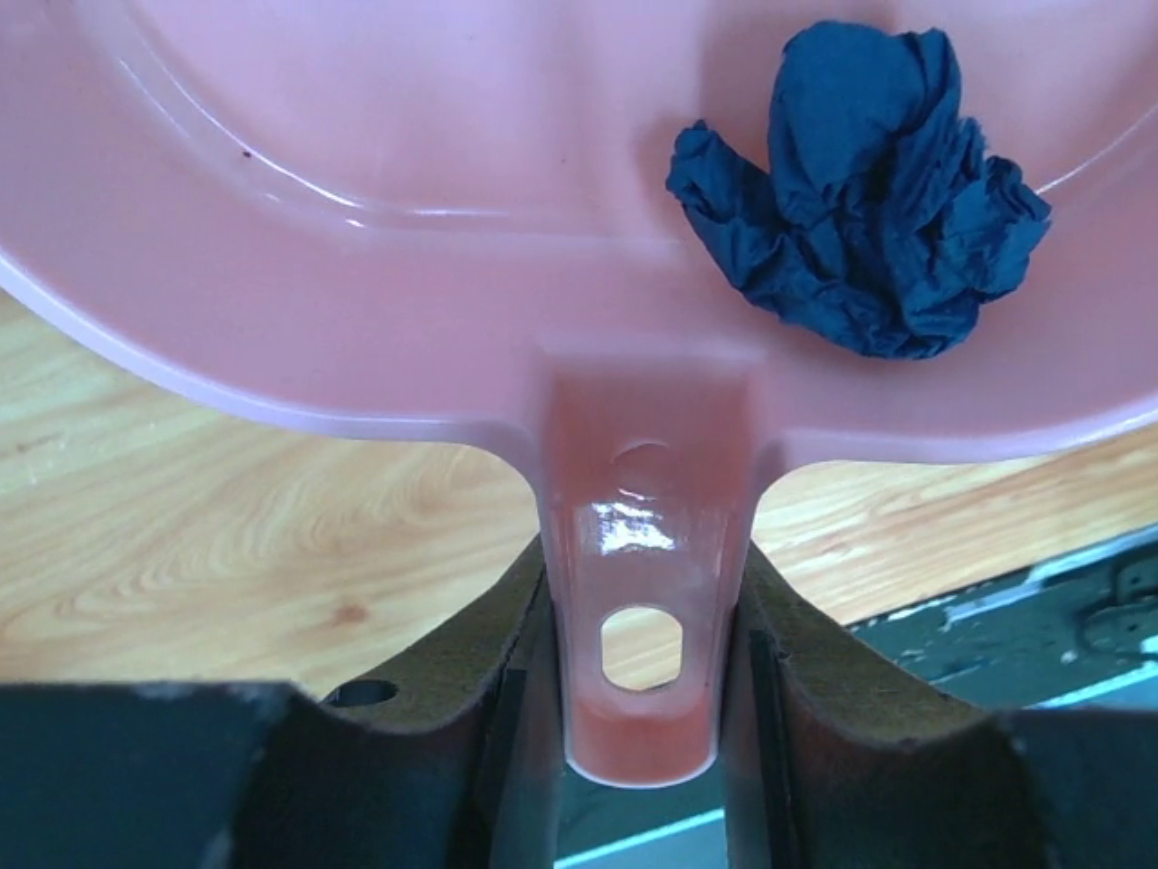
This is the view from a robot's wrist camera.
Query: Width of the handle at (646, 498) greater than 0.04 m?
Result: No.
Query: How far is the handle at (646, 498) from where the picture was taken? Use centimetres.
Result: 9.5
